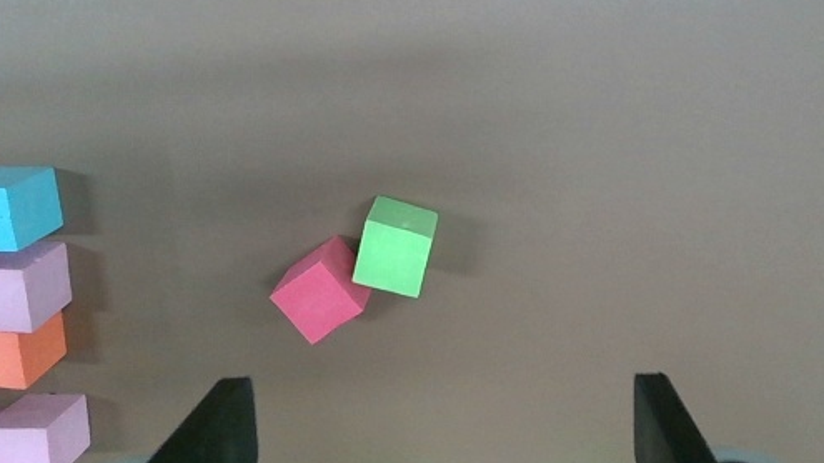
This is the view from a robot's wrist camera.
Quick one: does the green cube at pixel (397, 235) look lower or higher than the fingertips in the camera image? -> higher
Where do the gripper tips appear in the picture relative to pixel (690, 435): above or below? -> above
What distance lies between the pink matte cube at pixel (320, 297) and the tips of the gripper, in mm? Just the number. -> 426
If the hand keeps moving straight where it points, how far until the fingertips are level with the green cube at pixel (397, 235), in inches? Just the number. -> 14.9
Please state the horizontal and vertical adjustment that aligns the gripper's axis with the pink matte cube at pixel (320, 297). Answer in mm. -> left by 132, then down by 114
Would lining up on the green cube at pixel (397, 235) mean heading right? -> no
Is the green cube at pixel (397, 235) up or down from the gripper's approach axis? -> down
